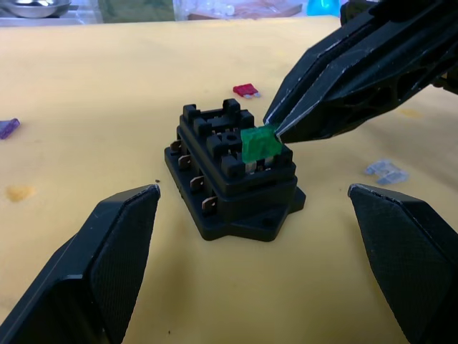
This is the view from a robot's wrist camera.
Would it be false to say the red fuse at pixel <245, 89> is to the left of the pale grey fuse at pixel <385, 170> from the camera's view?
No

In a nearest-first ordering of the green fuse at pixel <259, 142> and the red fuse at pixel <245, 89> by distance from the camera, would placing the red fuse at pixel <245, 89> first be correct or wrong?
Wrong

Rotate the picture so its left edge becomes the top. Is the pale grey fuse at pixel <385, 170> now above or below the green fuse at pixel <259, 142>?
Below

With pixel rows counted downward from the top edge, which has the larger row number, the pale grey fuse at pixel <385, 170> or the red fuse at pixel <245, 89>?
The pale grey fuse

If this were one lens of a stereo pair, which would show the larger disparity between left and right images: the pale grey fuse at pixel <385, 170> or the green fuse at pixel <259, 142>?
The green fuse

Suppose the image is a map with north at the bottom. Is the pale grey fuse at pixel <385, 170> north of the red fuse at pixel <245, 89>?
Yes

